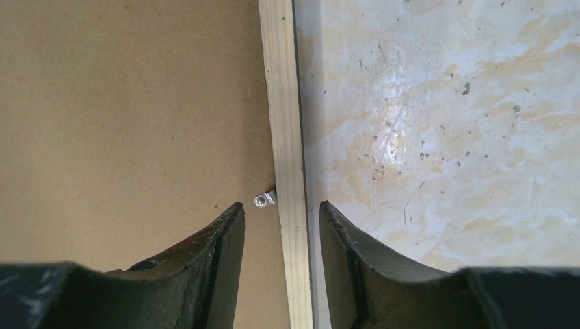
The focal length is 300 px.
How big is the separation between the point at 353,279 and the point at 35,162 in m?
0.20

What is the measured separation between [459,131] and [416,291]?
14.4 centimetres

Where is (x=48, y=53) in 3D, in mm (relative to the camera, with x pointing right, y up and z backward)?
(-128, 60, -155)

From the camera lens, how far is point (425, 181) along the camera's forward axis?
0.17 m

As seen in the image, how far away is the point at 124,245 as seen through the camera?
19.4 cm

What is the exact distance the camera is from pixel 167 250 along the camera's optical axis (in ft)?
0.28

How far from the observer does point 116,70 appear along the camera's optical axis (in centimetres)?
15.5

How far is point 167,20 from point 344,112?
0.330 ft

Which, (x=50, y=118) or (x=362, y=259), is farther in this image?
(x=50, y=118)

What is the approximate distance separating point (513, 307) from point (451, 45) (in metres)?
0.15

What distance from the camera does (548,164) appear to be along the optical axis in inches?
6.43

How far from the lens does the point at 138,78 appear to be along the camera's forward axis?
15.5cm

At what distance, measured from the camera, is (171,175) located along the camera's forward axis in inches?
6.83

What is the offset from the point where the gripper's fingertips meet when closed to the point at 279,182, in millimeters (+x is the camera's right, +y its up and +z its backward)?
(-2, 12, -15)

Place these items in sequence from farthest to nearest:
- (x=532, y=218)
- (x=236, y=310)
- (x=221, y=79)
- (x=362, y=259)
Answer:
(x=236, y=310)
(x=532, y=218)
(x=221, y=79)
(x=362, y=259)

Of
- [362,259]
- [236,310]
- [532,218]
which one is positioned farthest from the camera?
[236,310]

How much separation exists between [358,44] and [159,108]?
4.34 inches

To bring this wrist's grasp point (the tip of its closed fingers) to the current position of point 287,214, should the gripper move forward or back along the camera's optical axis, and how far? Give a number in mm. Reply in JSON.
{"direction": "forward", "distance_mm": 22}

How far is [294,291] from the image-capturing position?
0.19 meters

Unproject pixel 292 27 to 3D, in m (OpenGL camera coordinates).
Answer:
(0.001, 0.063, -0.134)

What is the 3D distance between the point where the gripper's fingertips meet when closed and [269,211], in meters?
0.03

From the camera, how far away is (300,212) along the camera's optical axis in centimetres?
17.0

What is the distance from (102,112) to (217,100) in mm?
66

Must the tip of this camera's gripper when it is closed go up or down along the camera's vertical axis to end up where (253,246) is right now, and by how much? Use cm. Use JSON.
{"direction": "down", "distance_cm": 3.0}

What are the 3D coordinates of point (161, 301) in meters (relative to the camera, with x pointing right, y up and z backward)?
(-0.021, -0.022, -0.048)

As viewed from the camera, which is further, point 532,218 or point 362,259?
point 532,218

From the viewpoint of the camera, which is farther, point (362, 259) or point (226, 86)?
point (226, 86)
